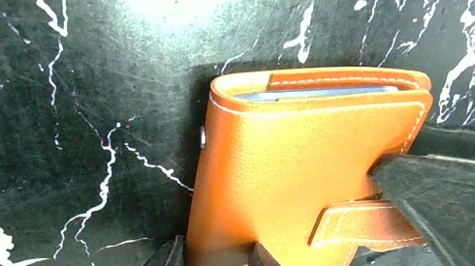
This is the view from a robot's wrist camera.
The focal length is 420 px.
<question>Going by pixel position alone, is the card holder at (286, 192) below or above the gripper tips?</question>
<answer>Above</answer>
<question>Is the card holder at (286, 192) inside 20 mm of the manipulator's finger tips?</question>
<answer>No</answer>
